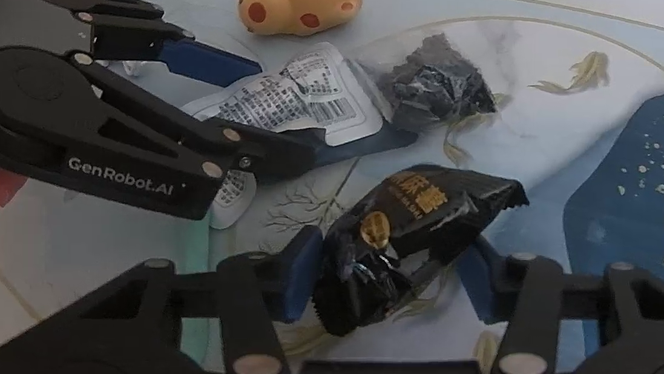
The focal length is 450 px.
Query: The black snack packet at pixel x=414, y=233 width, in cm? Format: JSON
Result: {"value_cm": 3}
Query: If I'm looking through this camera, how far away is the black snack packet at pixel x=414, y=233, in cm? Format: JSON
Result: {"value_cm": 12}
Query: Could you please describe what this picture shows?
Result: Two black robotic grippers with blue finger pads are over a light, patterned surface, with a shiny black packet with gold markings between the lower one's fingers, and a printed white item, a crumpled dark item and part of a yellowish object with reddish spots nearby.
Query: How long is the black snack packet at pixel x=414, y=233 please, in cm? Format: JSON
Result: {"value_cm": 6}
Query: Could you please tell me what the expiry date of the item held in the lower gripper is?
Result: I'm sorry, but I can't tell its expiry date from this photo.
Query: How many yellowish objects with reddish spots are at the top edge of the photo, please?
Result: There is one yellowish object with reddish spots at the top edge.
